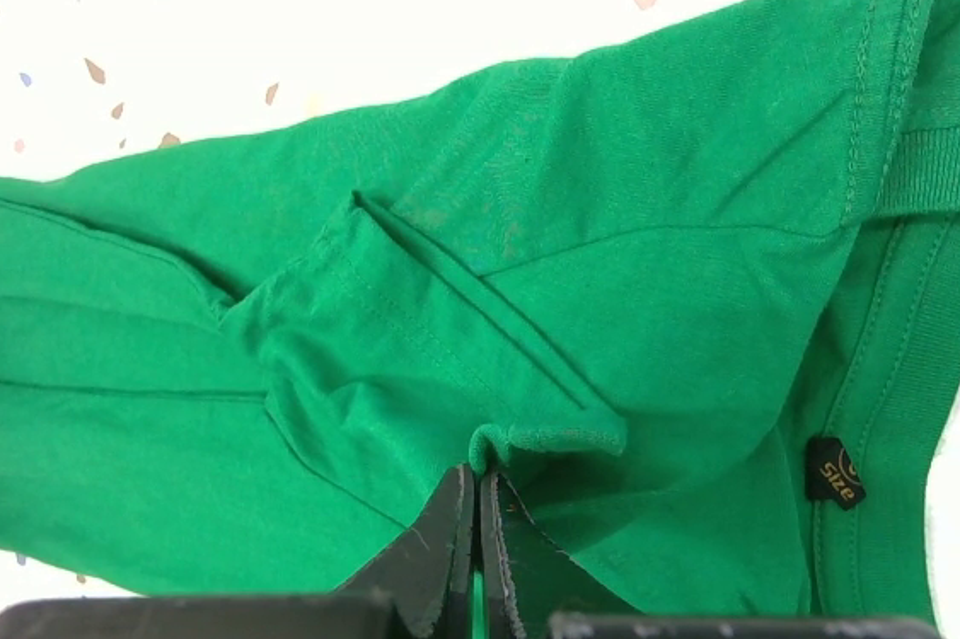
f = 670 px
(1) How far off is the small dark tag at pixel <832, 479> from the green t-shirt at pixel <672, 256> (millimetres)?
Solution: 72 millimeters.
(2) Roughly how long would you say the small dark tag at pixel <832, 479> is (millimetres)?
Solution: 17 millimeters.
(3) Along the viewing direction, how far away is the small dark tag at pixel <832, 479> (millimetres)?
Solution: 173 millimeters.
(4) camera to the green t-shirt at pixel <672, 256> distance pls
Answer in millimetres.
Solution: 177 millimeters.
